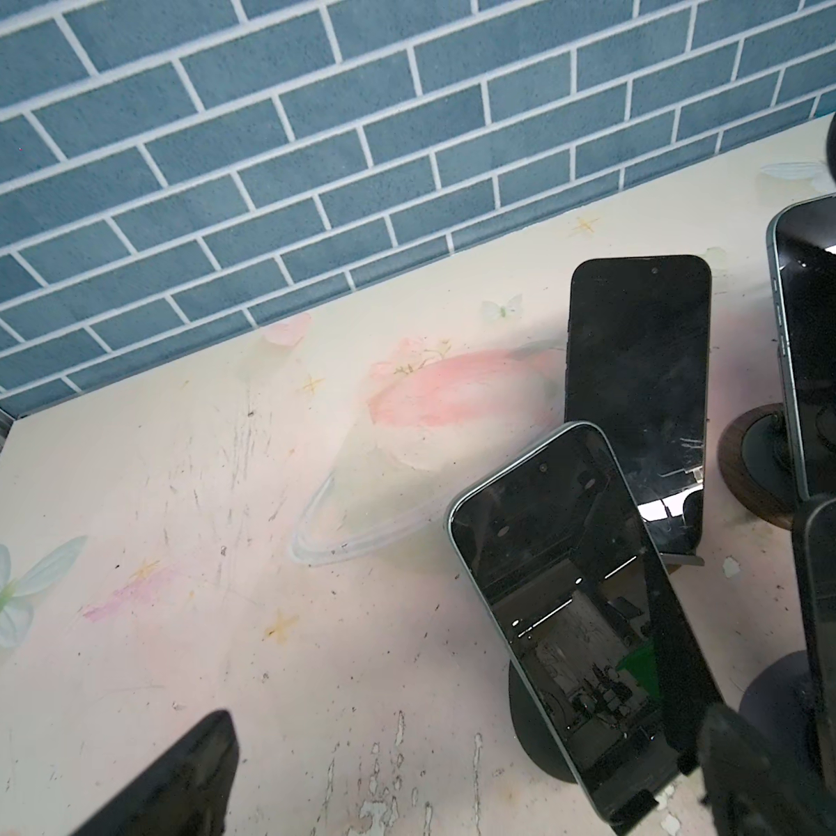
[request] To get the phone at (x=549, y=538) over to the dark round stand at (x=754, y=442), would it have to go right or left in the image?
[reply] right
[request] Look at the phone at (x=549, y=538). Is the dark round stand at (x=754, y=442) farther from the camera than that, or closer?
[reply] farther
